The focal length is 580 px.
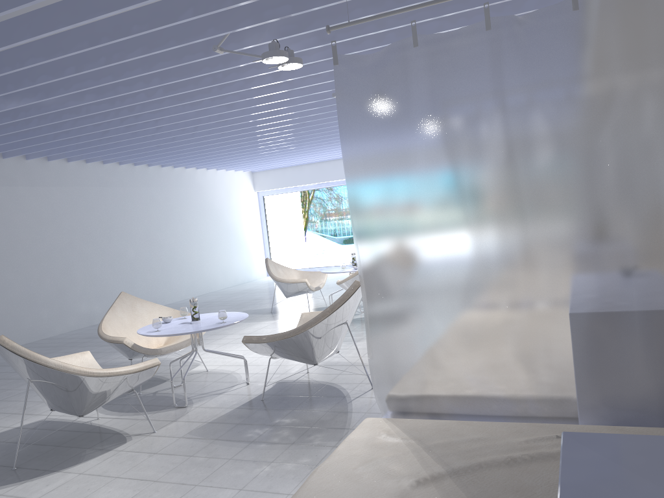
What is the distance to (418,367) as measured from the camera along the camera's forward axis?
7.67 feet

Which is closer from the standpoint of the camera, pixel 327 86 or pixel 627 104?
pixel 627 104

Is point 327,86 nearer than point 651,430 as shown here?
No

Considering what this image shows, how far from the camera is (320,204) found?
1468 cm

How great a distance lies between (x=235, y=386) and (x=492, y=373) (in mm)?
2637

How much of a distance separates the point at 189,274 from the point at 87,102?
6113mm

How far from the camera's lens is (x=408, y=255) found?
2313mm

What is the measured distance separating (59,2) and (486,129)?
261cm

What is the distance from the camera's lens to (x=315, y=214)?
14764 millimetres

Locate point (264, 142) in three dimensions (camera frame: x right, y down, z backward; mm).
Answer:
(-1023, -1627, -8769)

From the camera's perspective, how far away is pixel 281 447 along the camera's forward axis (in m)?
3.11

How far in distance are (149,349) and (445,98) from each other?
3.29 m

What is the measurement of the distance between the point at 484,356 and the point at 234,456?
1548 mm

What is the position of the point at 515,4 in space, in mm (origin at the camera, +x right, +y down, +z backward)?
(1268, -1684, -3967)

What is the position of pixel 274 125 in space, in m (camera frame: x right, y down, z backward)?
(-0.75, -1.61, -7.51)

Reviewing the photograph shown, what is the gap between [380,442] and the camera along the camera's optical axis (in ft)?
6.60

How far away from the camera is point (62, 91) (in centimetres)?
472

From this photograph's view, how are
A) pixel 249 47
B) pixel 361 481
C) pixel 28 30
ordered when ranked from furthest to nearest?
pixel 249 47, pixel 28 30, pixel 361 481

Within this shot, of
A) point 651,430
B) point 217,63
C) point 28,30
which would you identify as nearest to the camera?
point 651,430

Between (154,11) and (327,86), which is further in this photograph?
(327,86)

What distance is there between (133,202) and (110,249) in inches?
39.1

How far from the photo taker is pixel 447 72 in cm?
220

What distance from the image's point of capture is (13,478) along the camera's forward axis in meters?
3.09
